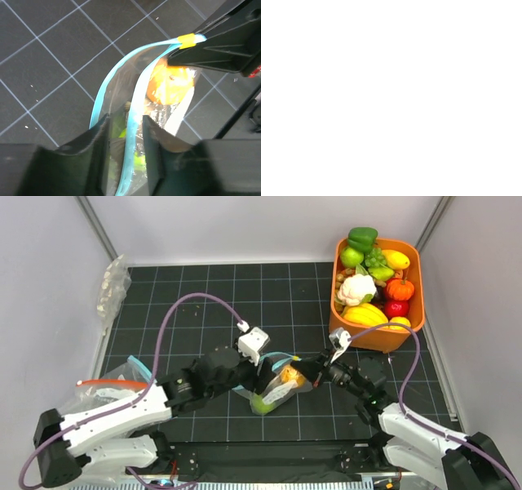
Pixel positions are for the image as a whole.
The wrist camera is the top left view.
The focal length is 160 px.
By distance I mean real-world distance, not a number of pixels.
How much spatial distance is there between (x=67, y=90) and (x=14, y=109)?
102 millimetres

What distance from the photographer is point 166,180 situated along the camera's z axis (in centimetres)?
6.5

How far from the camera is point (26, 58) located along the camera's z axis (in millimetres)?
312

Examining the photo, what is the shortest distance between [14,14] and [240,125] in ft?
1.722

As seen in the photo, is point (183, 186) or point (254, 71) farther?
point (254, 71)

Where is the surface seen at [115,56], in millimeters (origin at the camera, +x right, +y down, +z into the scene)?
(-32, -87, 332)

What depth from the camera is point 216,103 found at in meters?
0.342

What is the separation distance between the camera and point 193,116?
33.1 cm

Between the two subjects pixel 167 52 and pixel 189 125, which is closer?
pixel 167 52

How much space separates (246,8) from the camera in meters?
0.131

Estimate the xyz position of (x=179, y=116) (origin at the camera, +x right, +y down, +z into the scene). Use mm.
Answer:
(55, 20, 182)

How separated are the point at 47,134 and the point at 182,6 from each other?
1.317 feet

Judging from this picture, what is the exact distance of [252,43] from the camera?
151 mm

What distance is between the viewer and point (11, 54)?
1.018 ft

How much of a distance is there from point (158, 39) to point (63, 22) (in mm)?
205

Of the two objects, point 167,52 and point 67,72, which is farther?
point 67,72

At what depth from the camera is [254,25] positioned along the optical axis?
5.40 inches
